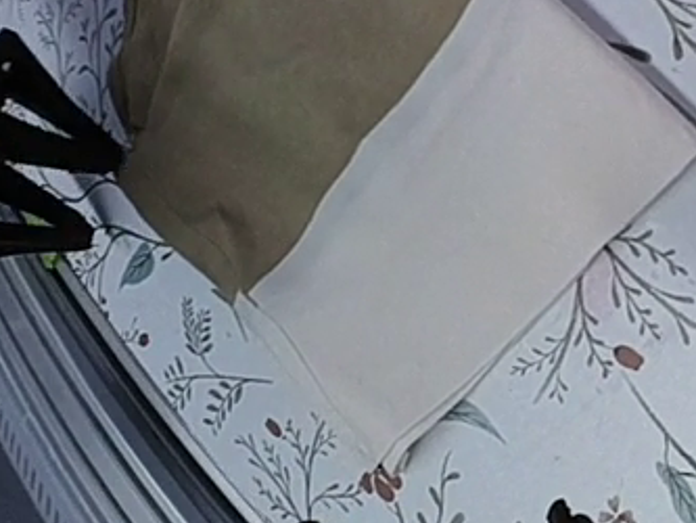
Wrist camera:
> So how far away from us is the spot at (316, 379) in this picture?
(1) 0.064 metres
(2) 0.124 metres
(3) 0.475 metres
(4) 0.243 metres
(4) 0.243 metres
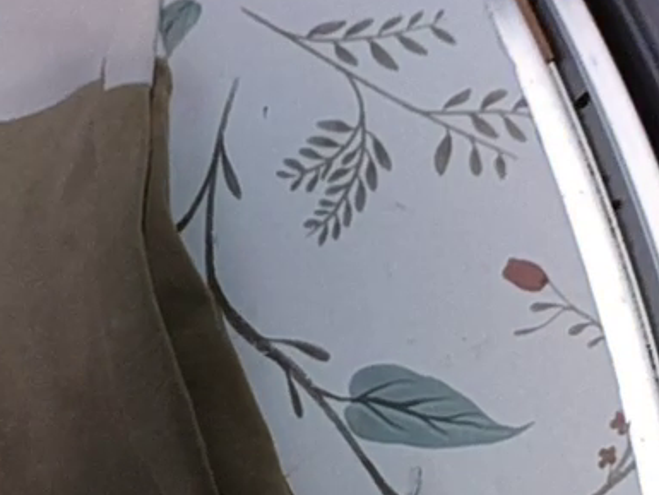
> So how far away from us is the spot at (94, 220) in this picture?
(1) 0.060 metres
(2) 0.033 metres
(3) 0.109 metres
(3) 0.109 metres
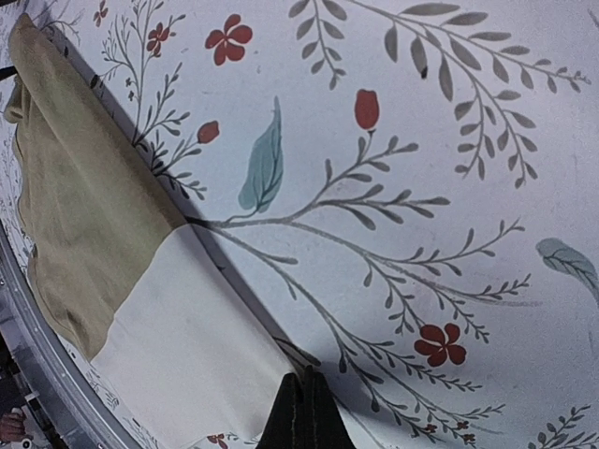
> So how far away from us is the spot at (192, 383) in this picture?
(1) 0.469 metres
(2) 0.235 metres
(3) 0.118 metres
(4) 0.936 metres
(3) 0.118 metres
